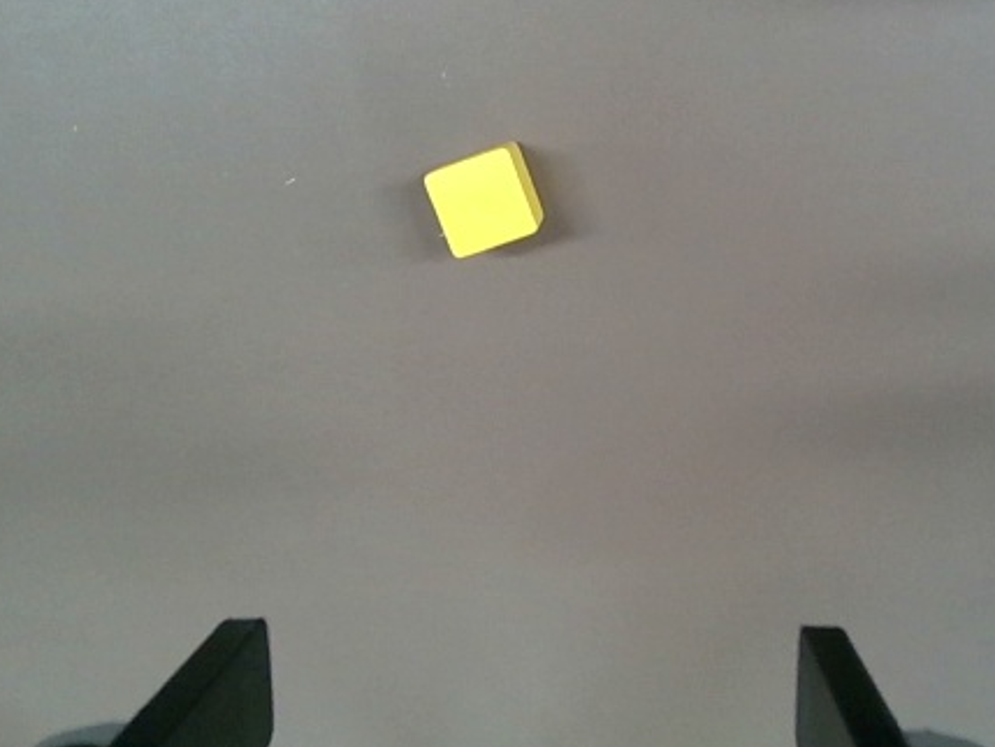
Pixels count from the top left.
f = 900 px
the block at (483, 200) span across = 5.8 cm
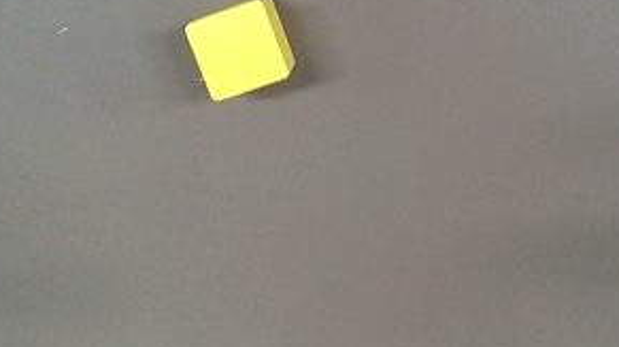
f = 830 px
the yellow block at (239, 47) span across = 5.7 cm
